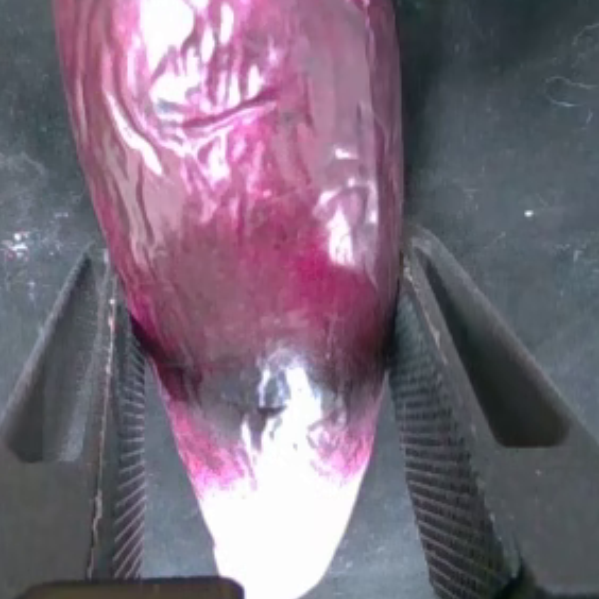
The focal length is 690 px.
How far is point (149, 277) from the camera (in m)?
0.091
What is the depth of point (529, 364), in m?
0.086
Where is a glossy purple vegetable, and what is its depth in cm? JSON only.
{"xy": [234, 122], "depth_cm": 7.8}
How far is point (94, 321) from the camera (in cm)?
9.8
